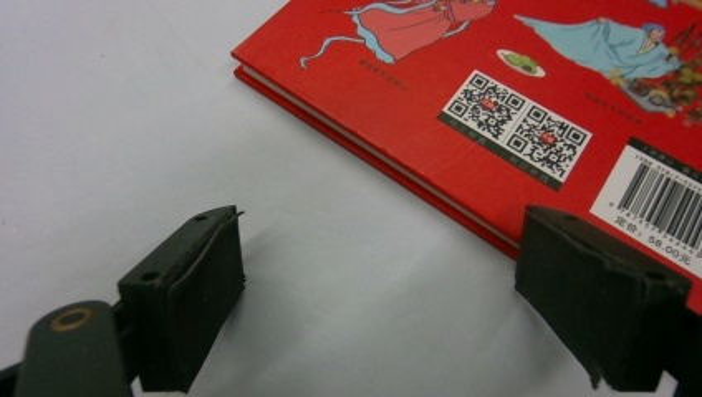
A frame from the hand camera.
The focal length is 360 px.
Check: the point at (416, 40) nearer than 5 centimeters to camera?

no

how far apart the point at (72, 57) and the point at (351, 76)
(Unit: centimeters)

10.7

Camera-to-point at (148, 220) range (centimeters)?

10.8

Please report the distance between the lens and the point at (351, 76). (Unit: centimeters)

11.4

Say how far the point at (148, 220) is from the point at (416, 40). (Unit: centimeters)

10.1

